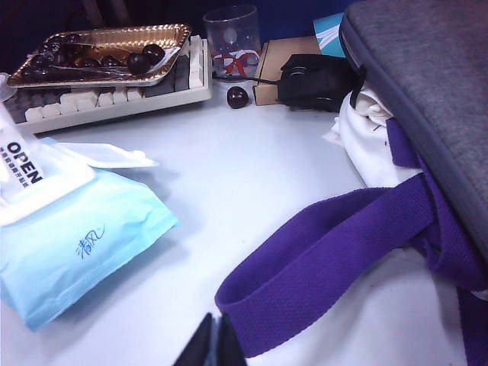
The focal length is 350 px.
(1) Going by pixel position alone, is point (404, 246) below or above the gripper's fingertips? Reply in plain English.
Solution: Point (404, 246) appears above the gripper's fingertips in the camera image.
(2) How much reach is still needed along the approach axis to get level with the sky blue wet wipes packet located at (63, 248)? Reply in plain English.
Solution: 0.114 metres along the approach axis.
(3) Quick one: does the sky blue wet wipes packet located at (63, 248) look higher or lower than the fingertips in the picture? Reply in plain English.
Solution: In the picture, the sky blue wet wipes packet located at (63, 248) appears higher than the fingertips.
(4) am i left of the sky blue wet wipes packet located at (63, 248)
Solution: No.
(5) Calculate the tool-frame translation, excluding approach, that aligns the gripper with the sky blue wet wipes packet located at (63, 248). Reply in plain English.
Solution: The gripper should go 0.119 metres to the left and 0.080 metres down.
